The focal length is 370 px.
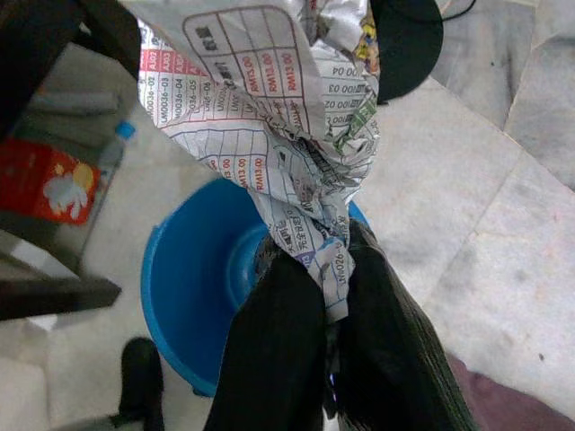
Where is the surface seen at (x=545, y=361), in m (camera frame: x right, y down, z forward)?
(0.420, 0.240, 0.586)

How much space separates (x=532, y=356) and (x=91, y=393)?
0.750 metres

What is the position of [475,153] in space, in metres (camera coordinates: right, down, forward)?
(0.337, -0.107, 0.644)

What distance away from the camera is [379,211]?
645 mm

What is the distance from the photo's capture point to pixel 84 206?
2.192 ft

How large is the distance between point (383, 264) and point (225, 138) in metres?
0.037

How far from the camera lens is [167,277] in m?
0.436

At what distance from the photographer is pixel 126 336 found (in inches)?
25.41

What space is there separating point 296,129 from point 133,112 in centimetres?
73.6

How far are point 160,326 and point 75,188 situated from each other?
0.379 meters

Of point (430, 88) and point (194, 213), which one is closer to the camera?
point (194, 213)

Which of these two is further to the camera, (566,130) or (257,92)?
(566,130)

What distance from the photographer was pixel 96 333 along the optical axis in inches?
25.65

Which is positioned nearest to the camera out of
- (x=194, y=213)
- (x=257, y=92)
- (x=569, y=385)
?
(x=257, y=92)

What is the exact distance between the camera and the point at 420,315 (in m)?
0.062

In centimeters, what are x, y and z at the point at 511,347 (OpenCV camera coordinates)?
(37.0, 22.0, 59.3)

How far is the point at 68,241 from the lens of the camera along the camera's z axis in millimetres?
691

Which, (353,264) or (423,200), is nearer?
(353,264)

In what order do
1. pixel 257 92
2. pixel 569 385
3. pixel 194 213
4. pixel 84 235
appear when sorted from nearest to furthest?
pixel 257 92, pixel 194 213, pixel 569 385, pixel 84 235

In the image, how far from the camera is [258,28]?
0.057 meters

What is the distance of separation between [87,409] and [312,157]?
0.750 m

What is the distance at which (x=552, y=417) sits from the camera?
567mm

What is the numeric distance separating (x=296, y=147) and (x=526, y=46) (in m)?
0.795
